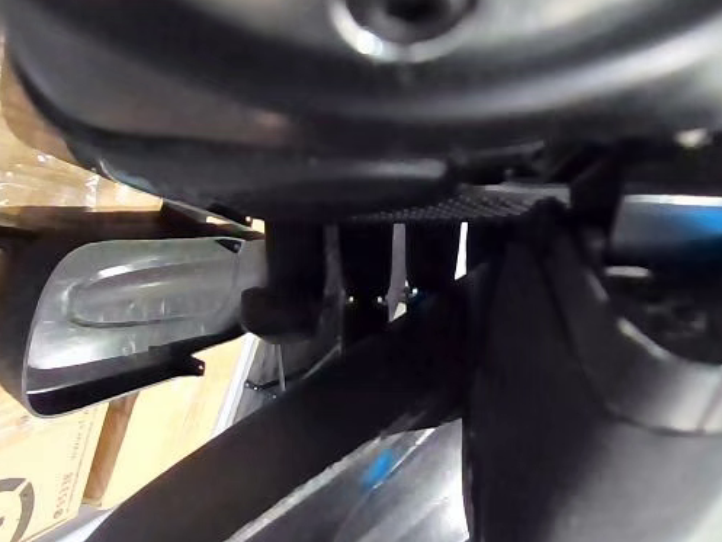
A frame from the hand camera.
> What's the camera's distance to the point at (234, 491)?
approximately 2.8 inches
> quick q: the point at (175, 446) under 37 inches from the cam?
yes
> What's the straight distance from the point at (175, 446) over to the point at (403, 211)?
approximately 19.9 inches
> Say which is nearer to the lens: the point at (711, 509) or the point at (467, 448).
the point at (711, 509)
